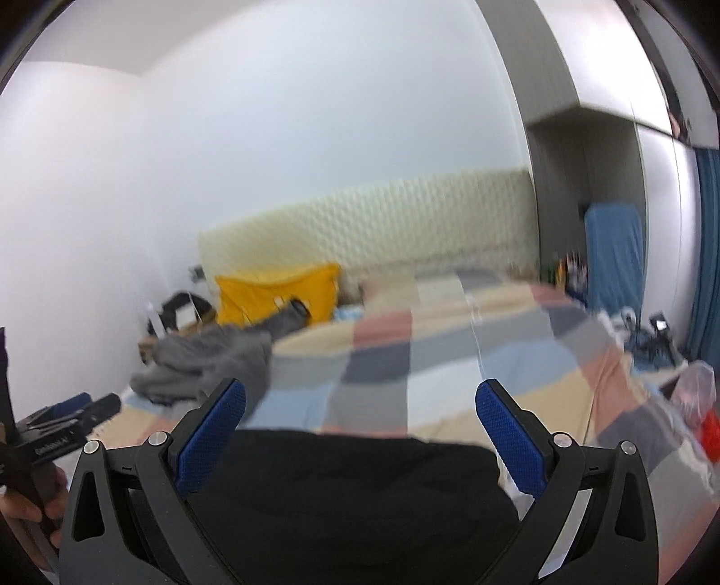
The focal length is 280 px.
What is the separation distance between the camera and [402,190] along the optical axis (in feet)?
3.64

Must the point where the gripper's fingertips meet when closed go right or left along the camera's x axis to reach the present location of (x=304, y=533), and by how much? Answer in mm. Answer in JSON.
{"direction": "left", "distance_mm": 55}

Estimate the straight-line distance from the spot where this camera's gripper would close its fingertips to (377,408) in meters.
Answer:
0.50

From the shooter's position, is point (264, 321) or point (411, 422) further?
point (264, 321)

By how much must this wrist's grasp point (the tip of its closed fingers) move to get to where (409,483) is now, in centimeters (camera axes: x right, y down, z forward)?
(6.0, 17.7, 14.0)

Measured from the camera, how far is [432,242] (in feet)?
3.77

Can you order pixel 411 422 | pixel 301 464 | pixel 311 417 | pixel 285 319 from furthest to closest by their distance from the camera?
pixel 285 319 → pixel 311 417 → pixel 411 422 → pixel 301 464

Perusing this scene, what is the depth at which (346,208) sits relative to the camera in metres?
1.17

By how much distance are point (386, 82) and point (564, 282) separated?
1.25 meters

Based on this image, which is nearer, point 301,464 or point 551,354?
point 301,464

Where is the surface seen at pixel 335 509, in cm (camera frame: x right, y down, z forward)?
(-2.4, 22.7, 23.7)

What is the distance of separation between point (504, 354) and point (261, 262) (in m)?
1.12

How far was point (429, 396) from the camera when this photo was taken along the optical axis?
576 mm

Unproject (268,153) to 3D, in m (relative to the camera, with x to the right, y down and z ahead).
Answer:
(-0.446, -0.734, 1.195)

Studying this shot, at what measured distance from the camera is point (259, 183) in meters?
1.25

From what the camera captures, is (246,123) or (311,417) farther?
(246,123)

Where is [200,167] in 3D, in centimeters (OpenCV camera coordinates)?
(-88.9, -75.7, 125.5)

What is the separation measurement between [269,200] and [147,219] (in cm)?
95.2

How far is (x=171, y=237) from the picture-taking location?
4.674ft

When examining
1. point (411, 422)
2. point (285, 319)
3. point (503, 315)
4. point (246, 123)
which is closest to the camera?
point (411, 422)

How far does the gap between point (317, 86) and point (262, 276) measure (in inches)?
38.93

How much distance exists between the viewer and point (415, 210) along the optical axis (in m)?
1.12

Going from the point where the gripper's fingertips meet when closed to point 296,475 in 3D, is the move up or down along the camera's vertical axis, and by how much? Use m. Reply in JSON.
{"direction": "down", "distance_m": 0.176}

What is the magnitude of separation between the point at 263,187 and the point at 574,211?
1.57 meters

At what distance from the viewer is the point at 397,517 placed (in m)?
0.22

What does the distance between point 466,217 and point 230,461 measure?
1.17 m

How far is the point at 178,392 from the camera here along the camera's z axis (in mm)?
695
